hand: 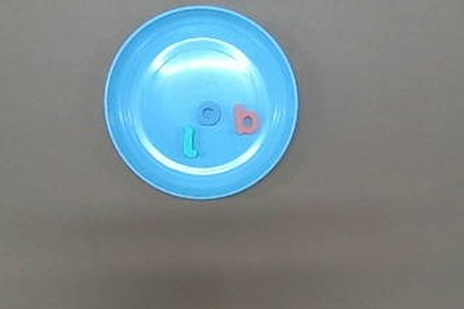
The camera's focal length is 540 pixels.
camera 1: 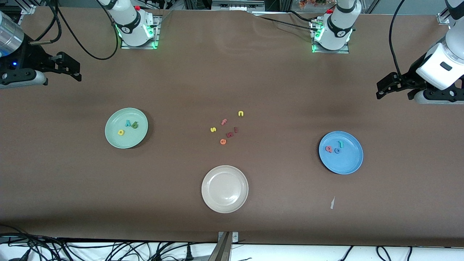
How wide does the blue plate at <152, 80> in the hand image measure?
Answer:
The blue plate at <152, 80> in the hand image is roughly 200 millimetres across.
